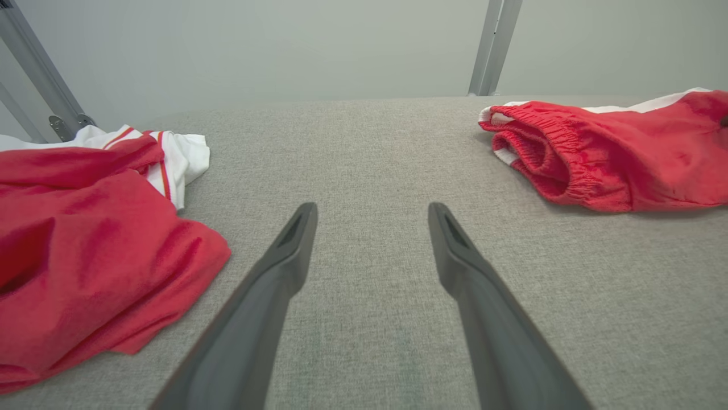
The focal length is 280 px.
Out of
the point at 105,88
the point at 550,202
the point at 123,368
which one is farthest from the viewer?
the point at 105,88

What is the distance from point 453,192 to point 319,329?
147mm

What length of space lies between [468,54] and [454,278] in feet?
2.344

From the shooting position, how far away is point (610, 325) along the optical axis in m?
0.154

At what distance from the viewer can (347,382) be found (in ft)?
0.451

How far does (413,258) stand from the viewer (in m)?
0.185

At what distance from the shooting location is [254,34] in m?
0.591

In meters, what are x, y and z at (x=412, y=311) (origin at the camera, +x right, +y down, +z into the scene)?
(0.028, 0.068, 0.161)

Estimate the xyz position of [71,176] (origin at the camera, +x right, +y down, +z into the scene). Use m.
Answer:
(-0.180, -0.012, 0.161)

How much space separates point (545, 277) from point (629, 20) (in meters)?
0.825

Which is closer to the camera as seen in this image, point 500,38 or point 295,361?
point 295,361

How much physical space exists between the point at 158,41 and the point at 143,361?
691 millimetres

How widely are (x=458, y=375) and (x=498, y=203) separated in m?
0.132

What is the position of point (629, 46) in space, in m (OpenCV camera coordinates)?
(0.662, -0.373, 0.658)

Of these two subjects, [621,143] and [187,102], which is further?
[187,102]

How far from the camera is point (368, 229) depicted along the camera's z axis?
0.203 metres

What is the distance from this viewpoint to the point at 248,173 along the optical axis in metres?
0.256

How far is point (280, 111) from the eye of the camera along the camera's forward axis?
0.364 m

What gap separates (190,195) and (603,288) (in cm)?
31.5

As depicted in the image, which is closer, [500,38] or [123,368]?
[123,368]

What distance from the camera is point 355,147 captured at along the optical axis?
282 millimetres

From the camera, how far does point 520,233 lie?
0.651ft

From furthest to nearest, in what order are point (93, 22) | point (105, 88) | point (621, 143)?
point (105, 88)
point (93, 22)
point (621, 143)
